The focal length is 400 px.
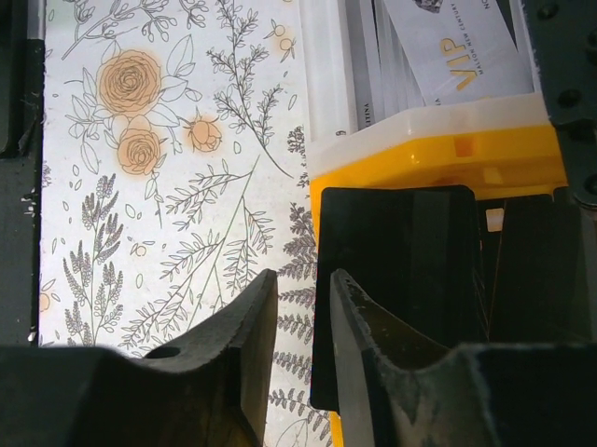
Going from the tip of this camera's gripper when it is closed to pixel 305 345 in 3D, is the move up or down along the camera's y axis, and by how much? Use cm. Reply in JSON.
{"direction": "down", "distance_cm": 4.4}

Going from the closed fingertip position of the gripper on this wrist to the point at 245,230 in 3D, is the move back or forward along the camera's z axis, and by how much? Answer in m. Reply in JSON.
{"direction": "forward", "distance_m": 0.070}

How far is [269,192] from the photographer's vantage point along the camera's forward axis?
0.219 meters

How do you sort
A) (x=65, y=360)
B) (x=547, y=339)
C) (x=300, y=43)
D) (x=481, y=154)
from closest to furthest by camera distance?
(x=65, y=360) < (x=481, y=154) < (x=547, y=339) < (x=300, y=43)

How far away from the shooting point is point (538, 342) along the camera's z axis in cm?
18.5

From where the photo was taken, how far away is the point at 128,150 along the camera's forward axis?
232mm

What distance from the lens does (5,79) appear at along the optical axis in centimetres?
23.7

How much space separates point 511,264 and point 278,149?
5.16 inches

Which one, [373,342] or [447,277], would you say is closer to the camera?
[373,342]

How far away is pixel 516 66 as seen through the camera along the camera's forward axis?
0.199m

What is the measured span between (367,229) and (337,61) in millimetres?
110

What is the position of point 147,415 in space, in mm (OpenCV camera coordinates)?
(-15, 20, 41)

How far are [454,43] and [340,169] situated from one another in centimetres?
10.2

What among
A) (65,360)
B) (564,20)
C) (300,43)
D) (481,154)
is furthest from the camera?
(300,43)

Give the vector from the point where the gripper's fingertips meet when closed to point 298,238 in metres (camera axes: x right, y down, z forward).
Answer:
(-0.001, -0.012, 0.065)

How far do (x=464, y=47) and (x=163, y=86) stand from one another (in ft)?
0.538

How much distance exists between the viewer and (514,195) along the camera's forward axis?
0.612ft

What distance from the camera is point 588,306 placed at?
186 mm

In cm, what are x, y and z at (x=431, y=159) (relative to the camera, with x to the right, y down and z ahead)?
(4.5, -2.1, 13.5)

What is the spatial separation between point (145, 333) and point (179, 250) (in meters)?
0.050

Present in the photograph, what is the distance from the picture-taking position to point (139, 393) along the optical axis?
0.127ft

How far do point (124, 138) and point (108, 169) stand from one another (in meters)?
0.020

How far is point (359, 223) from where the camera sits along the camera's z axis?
150mm

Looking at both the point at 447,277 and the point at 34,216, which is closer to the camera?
the point at 447,277

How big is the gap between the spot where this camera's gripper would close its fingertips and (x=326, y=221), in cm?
2.3

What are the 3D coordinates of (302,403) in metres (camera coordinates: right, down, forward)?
(0.002, 0.094, 0.208)

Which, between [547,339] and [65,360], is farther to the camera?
[547,339]
